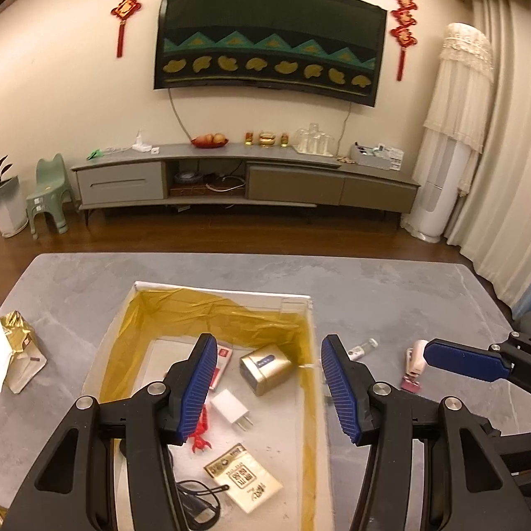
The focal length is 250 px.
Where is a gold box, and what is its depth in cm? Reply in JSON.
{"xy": [265, 367], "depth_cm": 29.8}
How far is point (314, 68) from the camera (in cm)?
115.1
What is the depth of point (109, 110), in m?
1.20
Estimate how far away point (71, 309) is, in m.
0.38
